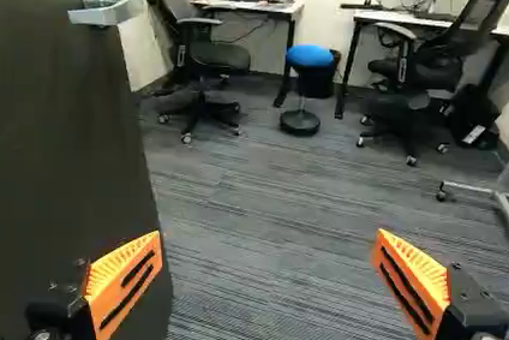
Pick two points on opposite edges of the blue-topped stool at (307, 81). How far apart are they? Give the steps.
Physical span ≈ 61.3 cm
Opposite edges: (297, 135), (315, 46)
Apparent span = √((315 − 297)² + (135 − 46)²) = 91 px
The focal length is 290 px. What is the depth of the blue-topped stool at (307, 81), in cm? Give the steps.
Depth = focal length × physical span / apparent span = 290 × 61.3 / 91 = 195.4 cm
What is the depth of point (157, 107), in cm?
237.9
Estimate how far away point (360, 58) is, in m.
2.623
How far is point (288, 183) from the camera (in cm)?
169.7
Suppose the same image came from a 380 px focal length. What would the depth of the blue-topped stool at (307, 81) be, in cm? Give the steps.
Depth = focal length × physical span / apparent span = 380 × 61.3 / 91 = 256.0 cm
